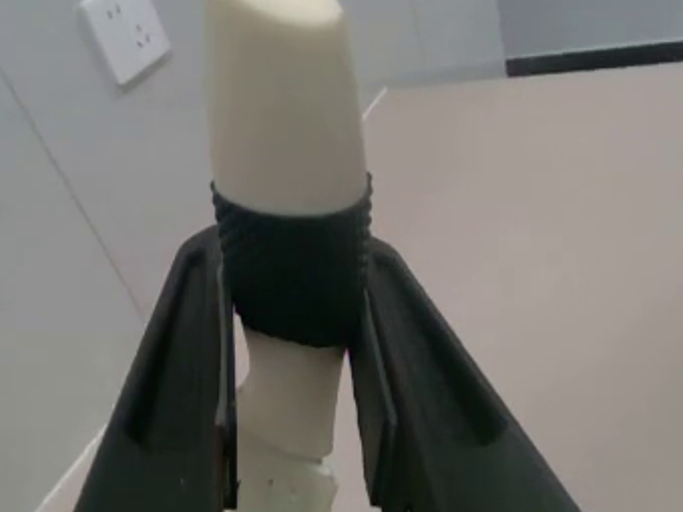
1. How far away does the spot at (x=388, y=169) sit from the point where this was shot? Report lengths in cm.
88.9
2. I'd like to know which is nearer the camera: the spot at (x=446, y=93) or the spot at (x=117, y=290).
spot at (x=117, y=290)
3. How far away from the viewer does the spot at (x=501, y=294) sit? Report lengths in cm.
63.7
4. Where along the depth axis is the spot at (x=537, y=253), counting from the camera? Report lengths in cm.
67.3
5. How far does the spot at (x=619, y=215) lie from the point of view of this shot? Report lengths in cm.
69.2
